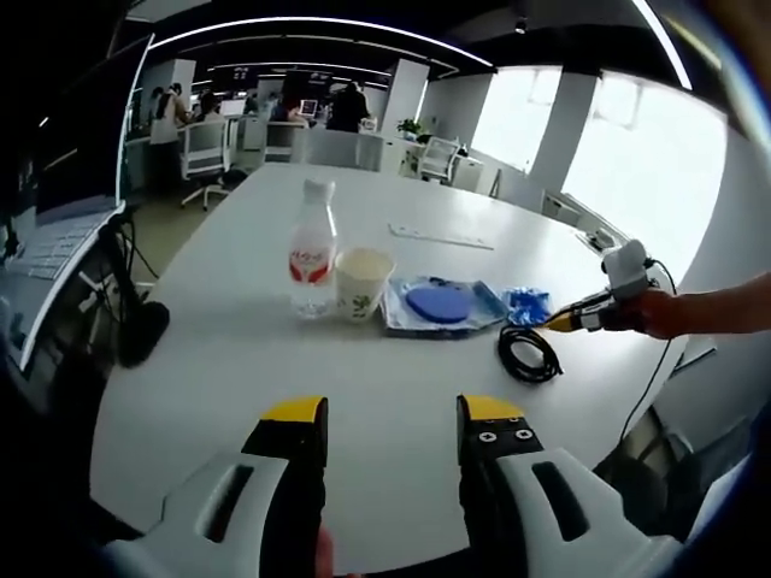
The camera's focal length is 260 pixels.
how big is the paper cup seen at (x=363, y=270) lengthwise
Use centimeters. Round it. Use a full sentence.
End to end, the paper cup seen at (x=363, y=270) spans about 9 cm.
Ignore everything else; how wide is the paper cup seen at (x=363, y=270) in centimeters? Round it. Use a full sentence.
The paper cup seen at (x=363, y=270) is approximately 6 cm in width.
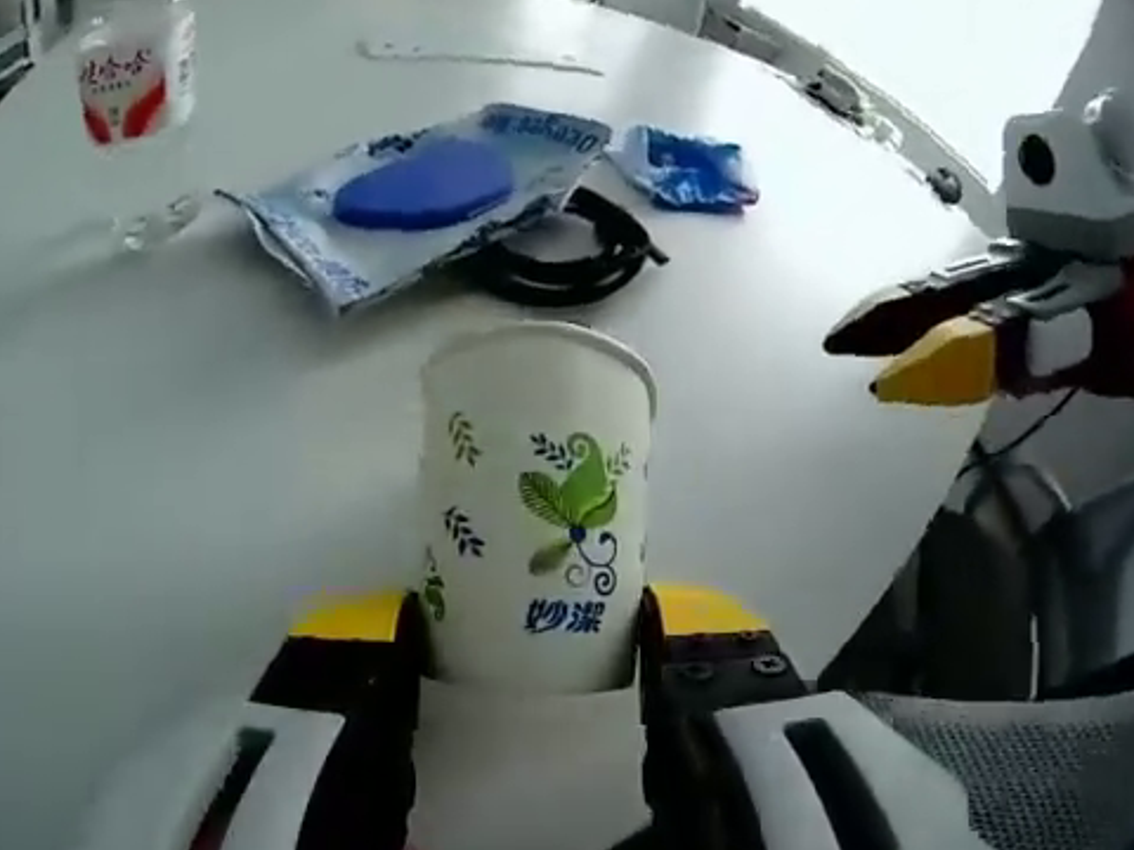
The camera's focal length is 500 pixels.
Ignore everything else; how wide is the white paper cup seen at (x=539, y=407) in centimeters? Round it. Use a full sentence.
The white paper cup seen at (x=539, y=407) is approximately 5 cm in width.
